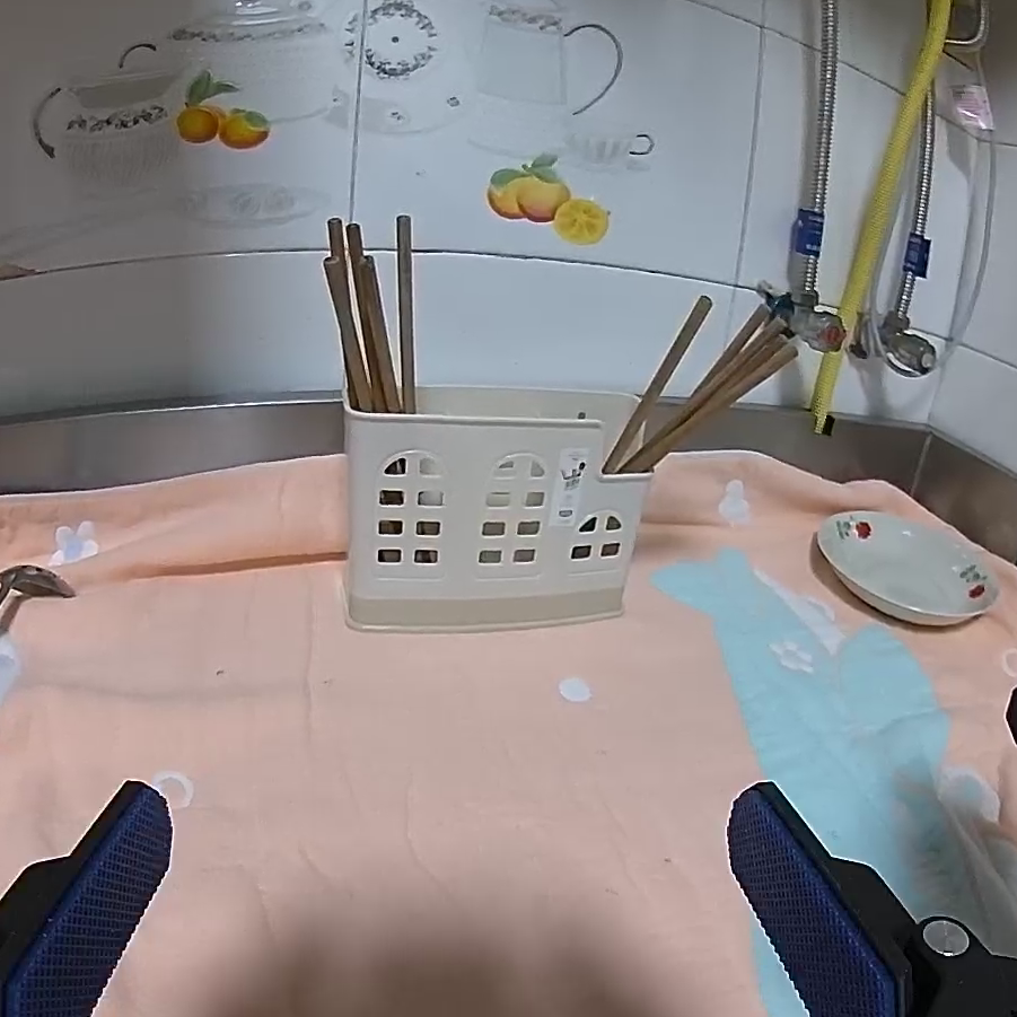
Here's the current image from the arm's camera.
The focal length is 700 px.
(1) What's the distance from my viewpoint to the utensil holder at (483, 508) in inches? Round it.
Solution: 16 inches.
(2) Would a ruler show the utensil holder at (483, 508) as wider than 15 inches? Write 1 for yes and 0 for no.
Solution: 0
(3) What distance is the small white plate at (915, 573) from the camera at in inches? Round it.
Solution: 22 inches.
